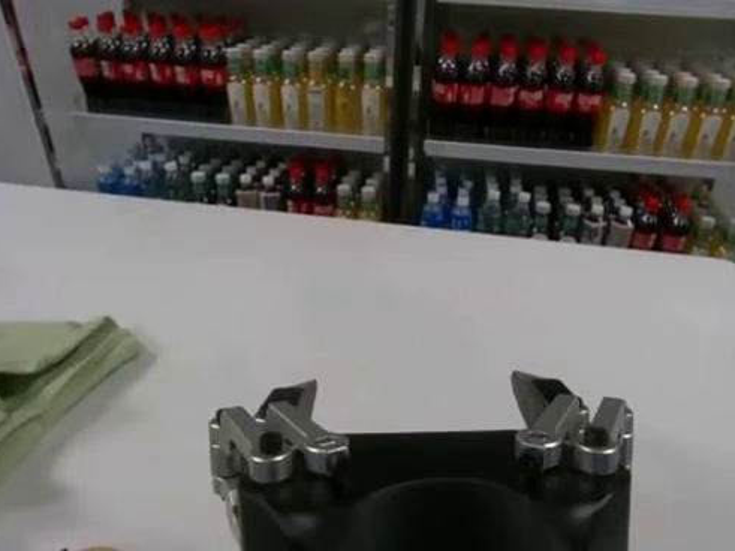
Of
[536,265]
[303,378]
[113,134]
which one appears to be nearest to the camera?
[303,378]

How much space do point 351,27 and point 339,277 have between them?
121.5cm

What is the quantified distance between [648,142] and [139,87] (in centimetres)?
135.1

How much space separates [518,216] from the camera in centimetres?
132.6

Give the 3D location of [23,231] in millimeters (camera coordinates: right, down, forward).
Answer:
(-409, -52, 620)

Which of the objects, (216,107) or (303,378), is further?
(216,107)

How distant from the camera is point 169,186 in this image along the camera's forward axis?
1.500m

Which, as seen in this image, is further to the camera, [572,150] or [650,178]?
[650,178]

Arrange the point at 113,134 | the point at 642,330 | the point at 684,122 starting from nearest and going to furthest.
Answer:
the point at 642,330 < the point at 684,122 < the point at 113,134

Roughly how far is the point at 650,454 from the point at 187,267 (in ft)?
1.539

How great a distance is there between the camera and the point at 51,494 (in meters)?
0.312

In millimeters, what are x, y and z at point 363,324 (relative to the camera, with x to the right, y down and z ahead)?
(-3, 45, 462)

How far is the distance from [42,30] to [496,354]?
7.559ft

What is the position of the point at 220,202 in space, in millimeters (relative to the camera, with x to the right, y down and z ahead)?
(-428, -213, 1496)

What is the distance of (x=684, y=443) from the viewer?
1.105 ft

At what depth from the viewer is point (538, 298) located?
19.64 inches

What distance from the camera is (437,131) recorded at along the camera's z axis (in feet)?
4.212

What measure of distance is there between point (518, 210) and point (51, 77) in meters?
1.949

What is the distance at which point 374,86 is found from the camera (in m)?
1.277

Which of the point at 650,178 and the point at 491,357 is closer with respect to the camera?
the point at 491,357

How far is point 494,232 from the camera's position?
1358 millimetres

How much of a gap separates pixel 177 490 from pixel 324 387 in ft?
0.404

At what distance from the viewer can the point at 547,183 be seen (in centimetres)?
147.4
